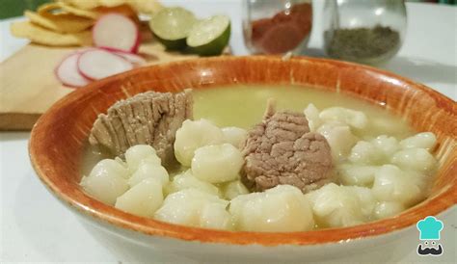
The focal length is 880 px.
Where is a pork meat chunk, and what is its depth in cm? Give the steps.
Pixel: (143, 122)
Endpoints: (89, 139), (191, 108)
Size in the image = sqrt((191 - 89)^2 + (139 - 108)^2) = 107 px
Actual size ≈ 5.5 cm
Distance = focal length * actual size / size in the image = 880 * 5.5 / 107 = 45.2 cm
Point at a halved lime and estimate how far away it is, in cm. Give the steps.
Pixel: (173, 26)
Endpoints: (154, 35), (195, 17)
Size in the image = sqrt((195 - 154)^2 + (35 - 17)^2) = 45 px
Actual size ≈ 3.2 cm
Distance = focal length * actual size / size in the image = 880 * 3.2 / 45 = 62.6 cm
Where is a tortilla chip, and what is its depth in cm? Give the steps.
Pixel: (49, 36)
Endpoints: (11, 29), (91, 41)
Size in the image = sqrt((91 - 11)^2 + (41 - 29)^2) = 81 px
Actual size ≈ 6.0 cm
Distance = focal length * actual size / size in the image = 880 * 6.0 / 81 = 65.2 cm
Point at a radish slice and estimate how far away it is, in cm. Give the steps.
Pixel: (101, 64)
Endpoints: (78, 64), (132, 65)
Size in the image = sqrt((132 - 78)^2 + (65 - 64)^2) = 54 px
Actual size ≈ 3.6 cm
Distance = focal length * actual size / size in the image = 880 * 3.6 / 54 = 58.7 cm
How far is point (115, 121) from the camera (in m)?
0.448
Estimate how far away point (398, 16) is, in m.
0.607
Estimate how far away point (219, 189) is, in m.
0.418
